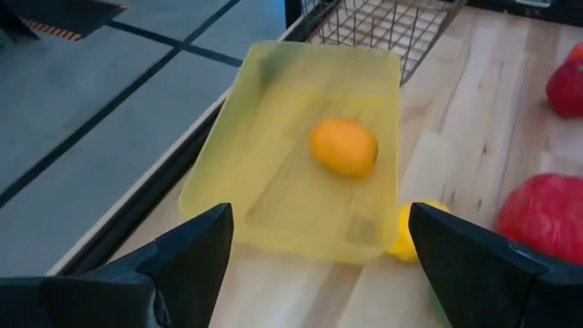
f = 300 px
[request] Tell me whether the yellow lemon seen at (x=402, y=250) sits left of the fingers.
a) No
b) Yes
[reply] a
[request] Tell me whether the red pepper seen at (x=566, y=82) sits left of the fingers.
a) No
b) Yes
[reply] a
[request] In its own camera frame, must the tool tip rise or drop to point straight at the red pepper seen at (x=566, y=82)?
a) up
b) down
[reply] a
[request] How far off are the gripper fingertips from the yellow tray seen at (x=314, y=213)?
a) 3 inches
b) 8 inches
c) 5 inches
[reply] b
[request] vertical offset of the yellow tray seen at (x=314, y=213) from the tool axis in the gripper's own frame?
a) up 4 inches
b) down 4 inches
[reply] b
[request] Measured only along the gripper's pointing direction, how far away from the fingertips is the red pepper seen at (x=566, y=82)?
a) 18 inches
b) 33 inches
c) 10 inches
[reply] c
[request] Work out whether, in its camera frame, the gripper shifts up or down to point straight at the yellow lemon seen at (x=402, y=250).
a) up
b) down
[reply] b
